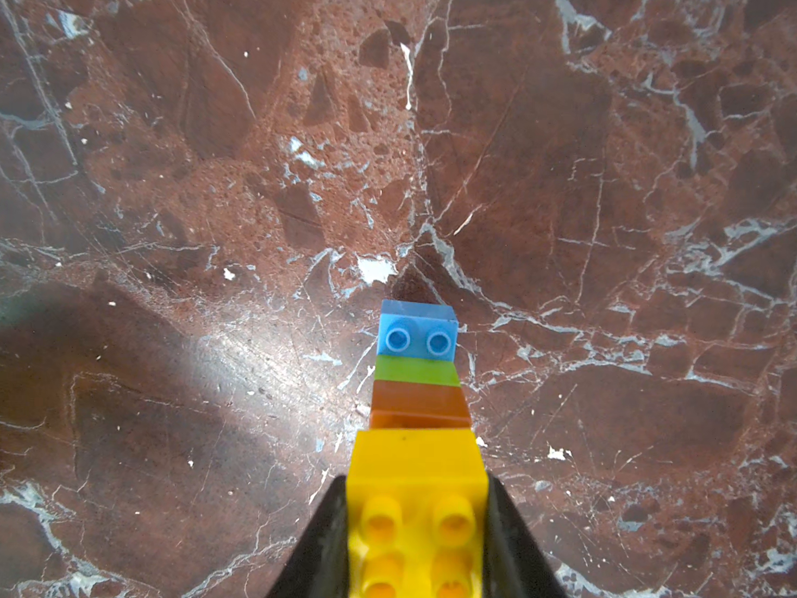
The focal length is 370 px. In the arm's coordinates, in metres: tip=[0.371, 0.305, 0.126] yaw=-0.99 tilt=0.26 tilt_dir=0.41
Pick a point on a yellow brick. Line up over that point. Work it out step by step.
Yellow brick: pixel (416, 482)
Going straight down, the gripper lands at: (416, 491)
Error right in the picture ≈ -0.001 m
Error up in the picture ≈ 0.011 m
Picture right, in the arm's axes = (cos(yaw), sin(yaw)) = (cos(-0.99), sin(-0.99)) = (0.549, -0.836)
Picture up, in the arm's axes = (-sin(yaw), cos(yaw)) = (0.836, 0.549)
Move = error right * picture right + error up * picture up = -0.001 * (0.549, -0.836) + 0.011 * (0.836, 0.549) = (0.009, 0.007) m
New position = tip + move = (0.371, 0.305) + (0.009, 0.007) = (0.380, 0.312) m
Distance to move = sqrt(0.009^2 + 0.007^2) = 0.011 m
Lined up already (within 0.02 m)? 0.011 < 0.02, so yes
